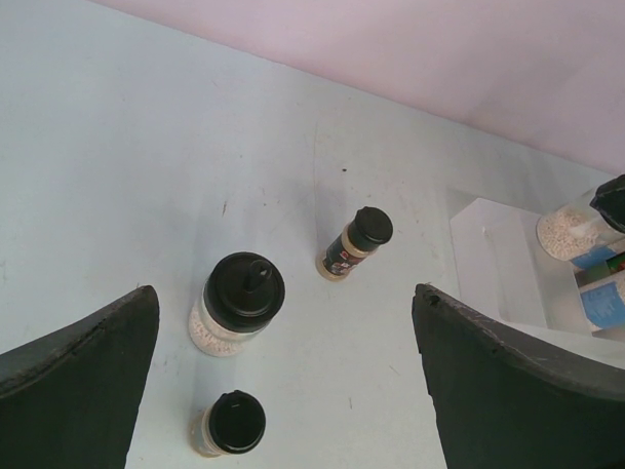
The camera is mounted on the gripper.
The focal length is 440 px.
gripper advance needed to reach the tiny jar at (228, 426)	14 millimeters
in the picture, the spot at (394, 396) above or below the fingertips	below
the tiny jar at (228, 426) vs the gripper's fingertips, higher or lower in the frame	lower
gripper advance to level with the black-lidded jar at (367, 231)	196 millimeters
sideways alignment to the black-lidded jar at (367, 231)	right by 77 millimeters
